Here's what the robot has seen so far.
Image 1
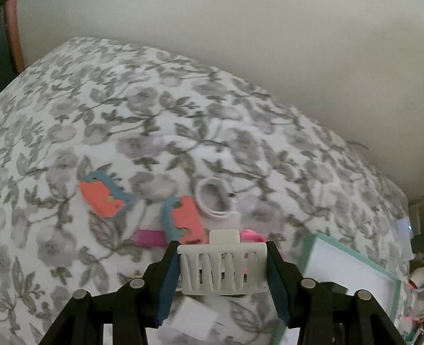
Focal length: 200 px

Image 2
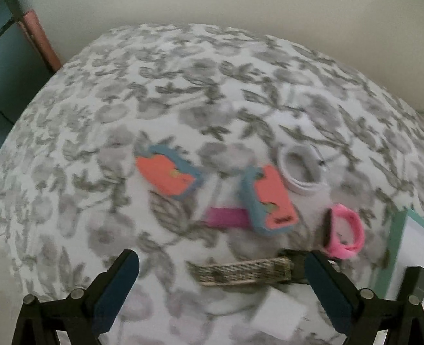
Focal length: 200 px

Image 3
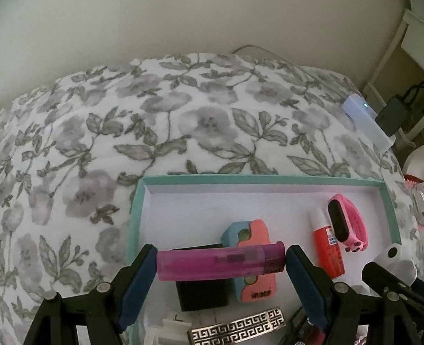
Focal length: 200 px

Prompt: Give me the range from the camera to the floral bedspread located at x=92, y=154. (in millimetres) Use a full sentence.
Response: The depth of the floral bedspread located at x=92, y=154 is 219 millimeters.

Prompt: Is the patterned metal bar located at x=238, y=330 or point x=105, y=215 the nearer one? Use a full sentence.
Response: From the camera's viewpoint, the closer of the patterned metal bar located at x=238, y=330 and point x=105, y=215 is the patterned metal bar located at x=238, y=330.

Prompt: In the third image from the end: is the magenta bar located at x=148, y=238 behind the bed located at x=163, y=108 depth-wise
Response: Nope.

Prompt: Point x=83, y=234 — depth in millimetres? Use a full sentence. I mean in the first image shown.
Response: The depth of point x=83, y=234 is 205 millimeters.

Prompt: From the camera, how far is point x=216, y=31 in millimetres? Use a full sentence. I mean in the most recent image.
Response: Point x=216, y=31 is at a depth of 332 millimeters.

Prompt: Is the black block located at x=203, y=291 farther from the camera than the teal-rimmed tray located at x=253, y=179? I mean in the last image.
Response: Nope.

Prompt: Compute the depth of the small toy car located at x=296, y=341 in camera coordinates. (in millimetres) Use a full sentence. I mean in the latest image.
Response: Along the camera's viewing axis, the small toy car located at x=296, y=341 is 100 millimeters out.

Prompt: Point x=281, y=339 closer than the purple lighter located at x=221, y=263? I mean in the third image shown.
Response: Nope.

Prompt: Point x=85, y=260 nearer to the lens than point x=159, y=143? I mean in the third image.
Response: Yep.

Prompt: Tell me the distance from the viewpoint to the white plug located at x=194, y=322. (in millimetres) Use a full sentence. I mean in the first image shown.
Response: Relative to the camera, the white plug located at x=194, y=322 sits at a depth of 163 millimeters.

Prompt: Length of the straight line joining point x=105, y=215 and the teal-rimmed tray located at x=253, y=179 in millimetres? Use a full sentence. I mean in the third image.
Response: The segment joining point x=105, y=215 and the teal-rimmed tray located at x=253, y=179 has a length of 154 millimeters.

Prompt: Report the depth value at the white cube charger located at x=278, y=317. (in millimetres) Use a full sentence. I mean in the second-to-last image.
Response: The photo places the white cube charger located at x=278, y=317 at a depth of 128 millimeters.

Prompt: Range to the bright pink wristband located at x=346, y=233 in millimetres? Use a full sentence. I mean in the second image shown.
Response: Relative to the camera, the bright pink wristband located at x=346, y=233 sits at a depth of 175 millimeters.

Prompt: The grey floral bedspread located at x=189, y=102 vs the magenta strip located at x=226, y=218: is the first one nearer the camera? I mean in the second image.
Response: Nope.

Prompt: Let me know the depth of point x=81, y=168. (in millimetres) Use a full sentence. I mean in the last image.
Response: From the lens, point x=81, y=168 is about 208 millimeters away.

